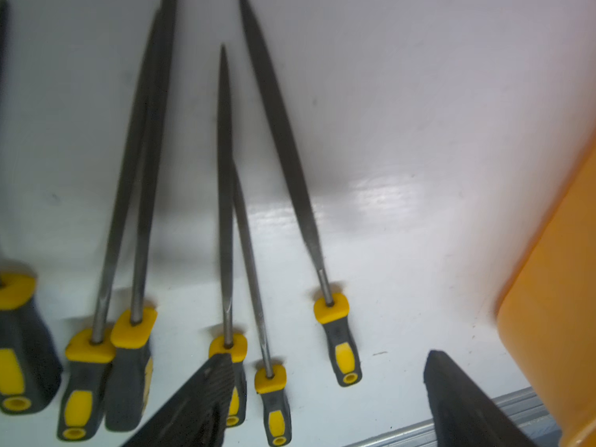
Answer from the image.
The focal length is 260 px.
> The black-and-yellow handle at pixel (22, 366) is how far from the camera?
Around 96mm
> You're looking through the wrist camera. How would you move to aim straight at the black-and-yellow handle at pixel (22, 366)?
113mm to the left, 2mm down
